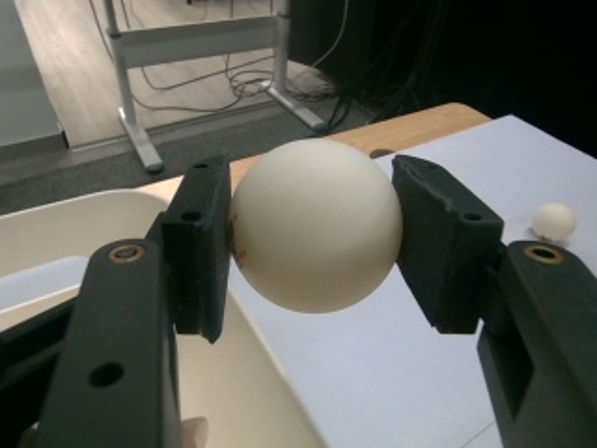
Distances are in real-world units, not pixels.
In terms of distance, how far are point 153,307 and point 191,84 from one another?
2406 millimetres

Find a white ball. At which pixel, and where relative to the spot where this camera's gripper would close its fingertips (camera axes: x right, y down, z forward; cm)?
(316, 224), offset (0.3, 0.5, -0.9)

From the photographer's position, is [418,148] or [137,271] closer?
[137,271]

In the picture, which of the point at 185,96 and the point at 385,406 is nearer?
the point at 385,406

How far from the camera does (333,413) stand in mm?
278

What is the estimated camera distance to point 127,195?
0.711 ft

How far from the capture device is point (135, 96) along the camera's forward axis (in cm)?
208.5

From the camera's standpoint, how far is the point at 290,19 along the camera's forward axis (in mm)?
1924

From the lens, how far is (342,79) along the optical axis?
2061mm

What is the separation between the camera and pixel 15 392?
61mm

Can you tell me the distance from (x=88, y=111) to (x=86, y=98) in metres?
0.147

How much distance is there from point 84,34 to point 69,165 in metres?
1.597

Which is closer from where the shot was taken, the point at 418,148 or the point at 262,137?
the point at 418,148

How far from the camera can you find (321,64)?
6.823 ft

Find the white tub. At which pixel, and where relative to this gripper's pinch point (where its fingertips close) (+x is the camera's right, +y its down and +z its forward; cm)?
(2, 243), offset (-15.4, 1.5, 9.5)

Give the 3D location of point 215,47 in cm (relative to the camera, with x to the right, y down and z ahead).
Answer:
(-37.9, -80.2, 182.5)

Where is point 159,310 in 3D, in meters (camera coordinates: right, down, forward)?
(-0.022, 0.013, 0.062)

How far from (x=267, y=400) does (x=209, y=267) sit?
10.9 cm

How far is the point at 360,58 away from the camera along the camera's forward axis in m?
1.937
